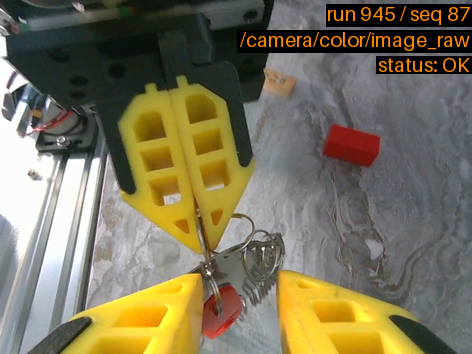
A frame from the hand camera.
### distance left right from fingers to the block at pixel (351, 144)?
Right 5.4 inches.

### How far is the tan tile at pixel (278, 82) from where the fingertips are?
Roughly 14.9 inches.

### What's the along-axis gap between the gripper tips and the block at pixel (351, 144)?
Roughly 10.1 inches.

